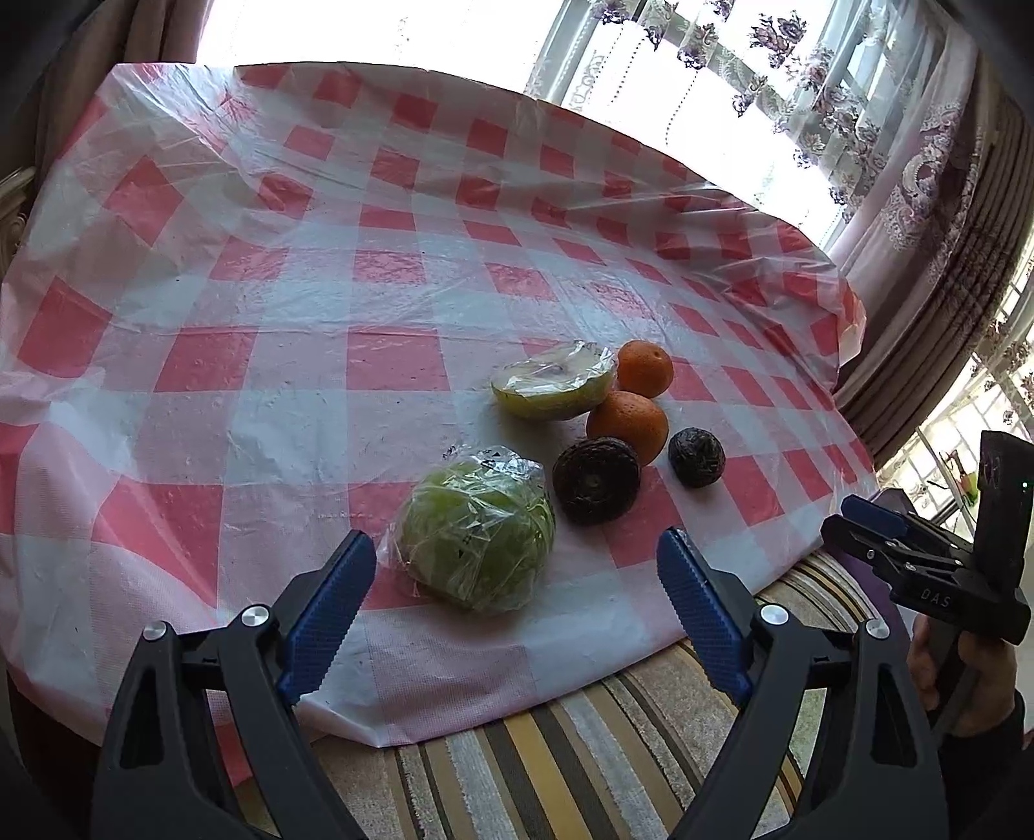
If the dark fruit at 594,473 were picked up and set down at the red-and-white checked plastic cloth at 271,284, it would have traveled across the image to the left.
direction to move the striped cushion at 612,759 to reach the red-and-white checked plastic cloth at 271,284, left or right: left
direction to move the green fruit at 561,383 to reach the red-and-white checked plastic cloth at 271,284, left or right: left
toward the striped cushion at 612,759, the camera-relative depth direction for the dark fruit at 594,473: closer
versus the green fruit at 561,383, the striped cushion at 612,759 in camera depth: closer
